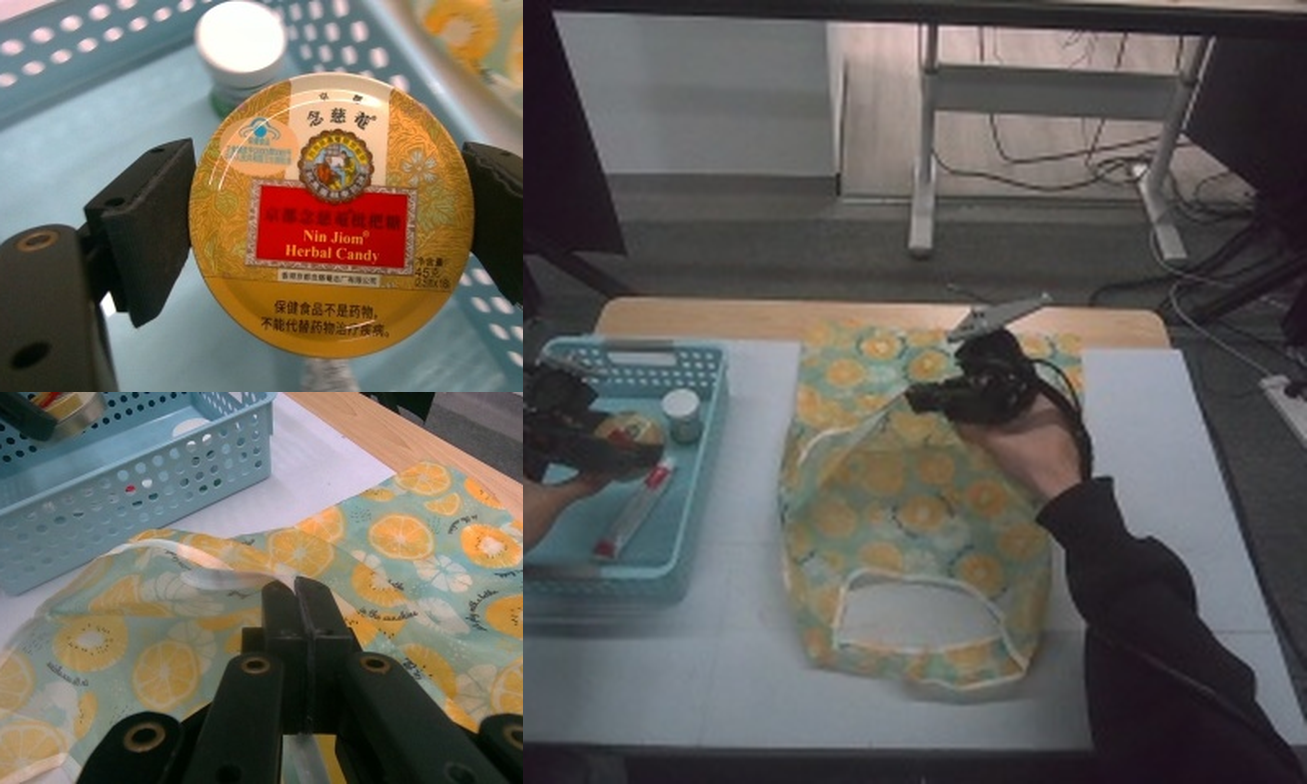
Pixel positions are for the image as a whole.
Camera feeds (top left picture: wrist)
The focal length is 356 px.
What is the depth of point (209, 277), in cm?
8.0
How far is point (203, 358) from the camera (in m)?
0.176
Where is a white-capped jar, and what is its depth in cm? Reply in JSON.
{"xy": [242, 43], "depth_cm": 16.2}
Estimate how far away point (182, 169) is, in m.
0.091
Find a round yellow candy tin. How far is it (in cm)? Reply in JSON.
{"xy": [332, 214], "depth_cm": 8.0}
